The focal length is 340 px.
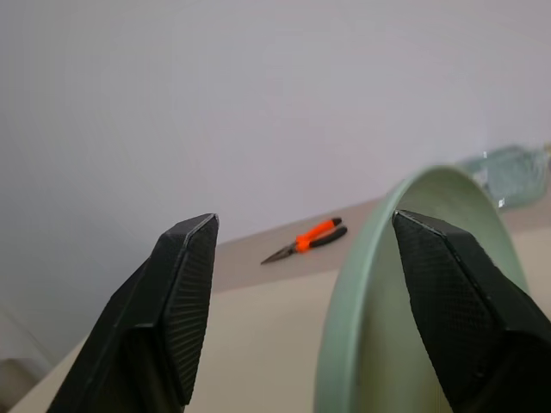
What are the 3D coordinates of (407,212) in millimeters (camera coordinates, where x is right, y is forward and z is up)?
(39, 97, -2)

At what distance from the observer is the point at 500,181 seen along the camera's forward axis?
1.385 ft

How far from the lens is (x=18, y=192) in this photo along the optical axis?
2.954 ft

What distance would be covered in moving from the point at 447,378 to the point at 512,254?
4.97 inches

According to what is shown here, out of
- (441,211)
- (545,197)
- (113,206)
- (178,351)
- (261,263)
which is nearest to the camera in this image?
(178,351)

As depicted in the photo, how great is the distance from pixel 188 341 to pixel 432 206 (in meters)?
0.12

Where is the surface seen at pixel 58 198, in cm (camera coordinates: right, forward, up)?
(-54.9, 87.3, 2.1)

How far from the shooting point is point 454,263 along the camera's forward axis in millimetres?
68

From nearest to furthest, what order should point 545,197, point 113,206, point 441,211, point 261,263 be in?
point 441,211, point 545,197, point 261,263, point 113,206

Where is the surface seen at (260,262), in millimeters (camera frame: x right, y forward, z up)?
(-19, 616, -102)

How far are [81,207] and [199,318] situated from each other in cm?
92.1

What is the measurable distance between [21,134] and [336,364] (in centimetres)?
100.8

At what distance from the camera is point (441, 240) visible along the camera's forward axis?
0.240 ft

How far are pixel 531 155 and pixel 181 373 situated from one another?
53.5 centimetres

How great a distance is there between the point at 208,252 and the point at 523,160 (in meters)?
0.50

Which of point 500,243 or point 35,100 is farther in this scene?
point 35,100

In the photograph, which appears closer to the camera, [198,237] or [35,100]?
[198,237]

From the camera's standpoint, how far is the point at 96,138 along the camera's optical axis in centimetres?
79.3

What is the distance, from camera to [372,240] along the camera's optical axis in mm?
100

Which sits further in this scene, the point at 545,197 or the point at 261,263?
the point at 261,263

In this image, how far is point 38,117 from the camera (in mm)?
811

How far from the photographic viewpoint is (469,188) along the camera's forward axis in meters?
0.16

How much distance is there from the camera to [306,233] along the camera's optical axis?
0.62m
